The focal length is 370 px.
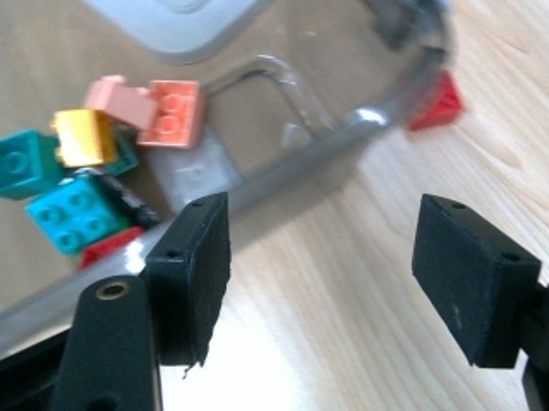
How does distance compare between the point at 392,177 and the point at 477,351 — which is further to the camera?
the point at 392,177

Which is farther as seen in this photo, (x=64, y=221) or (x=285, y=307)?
(x=285, y=307)

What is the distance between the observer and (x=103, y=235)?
8.07 inches

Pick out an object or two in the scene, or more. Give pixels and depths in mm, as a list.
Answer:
- bricks [78, 213]: 198 mm

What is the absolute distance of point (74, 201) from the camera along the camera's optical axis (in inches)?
7.75

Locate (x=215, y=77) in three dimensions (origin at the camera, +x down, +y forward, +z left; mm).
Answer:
(-98, 287, 45)

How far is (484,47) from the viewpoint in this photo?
0.887 ft

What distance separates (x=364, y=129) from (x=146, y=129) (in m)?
0.16

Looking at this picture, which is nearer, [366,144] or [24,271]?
[366,144]

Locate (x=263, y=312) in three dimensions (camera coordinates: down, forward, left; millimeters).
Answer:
(68, 236, 7)

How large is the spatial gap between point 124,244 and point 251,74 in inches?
6.19

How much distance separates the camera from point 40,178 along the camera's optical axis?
0.21m

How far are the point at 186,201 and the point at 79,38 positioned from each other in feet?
0.58

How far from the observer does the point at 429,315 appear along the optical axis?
0.738 ft

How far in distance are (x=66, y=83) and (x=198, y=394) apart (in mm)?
255

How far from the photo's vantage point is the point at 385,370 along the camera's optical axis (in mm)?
219

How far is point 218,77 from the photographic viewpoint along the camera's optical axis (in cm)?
28.6

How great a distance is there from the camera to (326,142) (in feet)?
0.41
